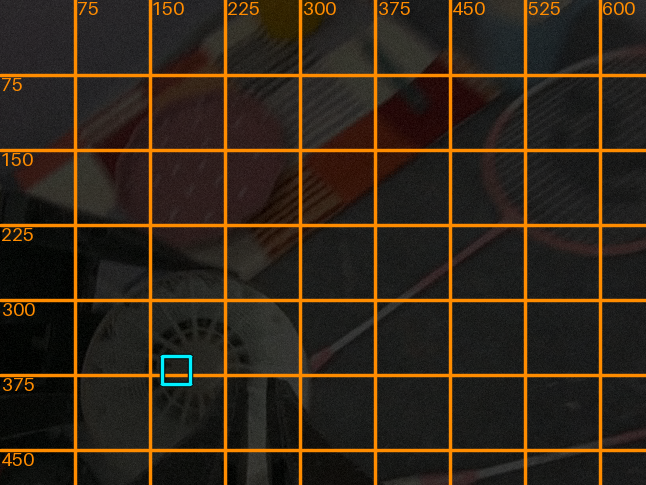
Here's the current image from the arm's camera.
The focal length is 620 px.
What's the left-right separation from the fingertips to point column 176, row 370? left by 0.024 m
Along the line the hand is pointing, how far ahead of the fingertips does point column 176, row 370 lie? 0.025 m
